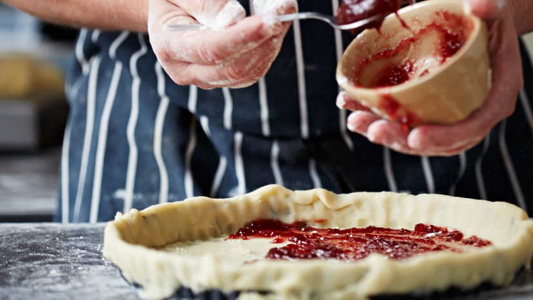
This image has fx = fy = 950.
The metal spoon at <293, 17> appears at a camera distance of 67.7 cm.
